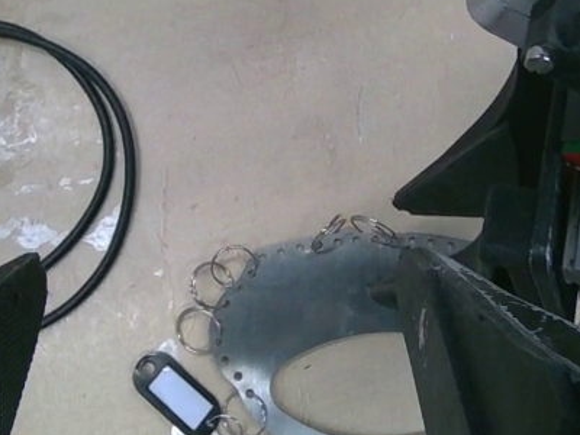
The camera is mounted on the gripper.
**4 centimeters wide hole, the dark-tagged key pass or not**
Yep

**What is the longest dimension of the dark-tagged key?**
Roughly 4.9 centimeters

